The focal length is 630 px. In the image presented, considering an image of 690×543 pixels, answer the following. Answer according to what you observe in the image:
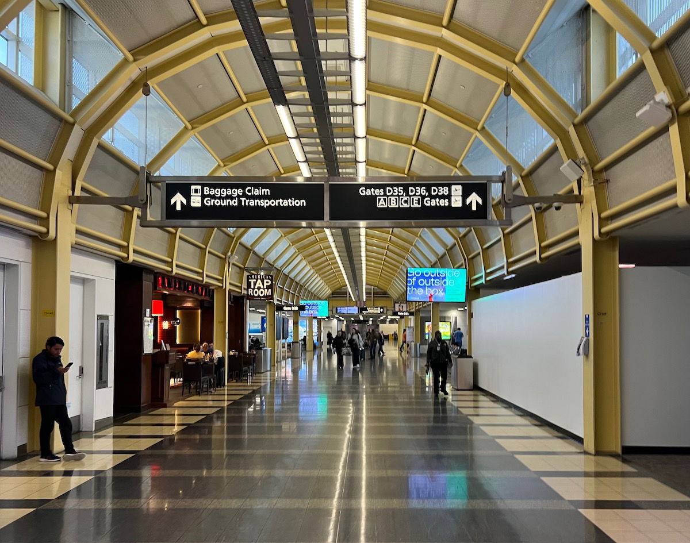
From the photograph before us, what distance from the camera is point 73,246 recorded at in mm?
9727

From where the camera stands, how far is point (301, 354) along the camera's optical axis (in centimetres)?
4019

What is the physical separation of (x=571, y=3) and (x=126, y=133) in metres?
6.97

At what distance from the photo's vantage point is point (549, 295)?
11.0 metres

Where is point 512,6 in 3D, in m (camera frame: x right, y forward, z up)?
(2.04, 7.68, 3.23)

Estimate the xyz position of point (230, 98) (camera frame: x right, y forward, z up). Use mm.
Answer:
(-2081, 11500, 3156)

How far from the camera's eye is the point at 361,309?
153 ft

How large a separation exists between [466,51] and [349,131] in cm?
374

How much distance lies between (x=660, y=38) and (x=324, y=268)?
34.6m

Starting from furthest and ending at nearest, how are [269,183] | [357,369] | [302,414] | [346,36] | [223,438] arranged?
[357,369]
[302,414]
[223,438]
[269,183]
[346,36]

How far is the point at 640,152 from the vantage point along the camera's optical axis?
23.7ft

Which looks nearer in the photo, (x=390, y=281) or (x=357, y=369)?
(x=357, y=369)

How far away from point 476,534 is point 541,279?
12425 mm

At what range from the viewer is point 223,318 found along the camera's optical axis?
1934cm

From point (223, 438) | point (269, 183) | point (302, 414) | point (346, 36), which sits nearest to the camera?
point (346, 36)

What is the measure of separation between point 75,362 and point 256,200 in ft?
16.3

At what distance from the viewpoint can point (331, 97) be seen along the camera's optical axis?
37.4ft

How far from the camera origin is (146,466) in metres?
7.78

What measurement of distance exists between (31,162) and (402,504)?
245 inches

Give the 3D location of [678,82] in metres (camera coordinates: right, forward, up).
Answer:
(3.21, 6.07, 1.82)

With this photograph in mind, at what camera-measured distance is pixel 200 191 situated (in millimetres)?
7785

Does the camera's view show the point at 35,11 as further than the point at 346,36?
Yes

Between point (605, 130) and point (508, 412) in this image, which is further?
point (508, 412)
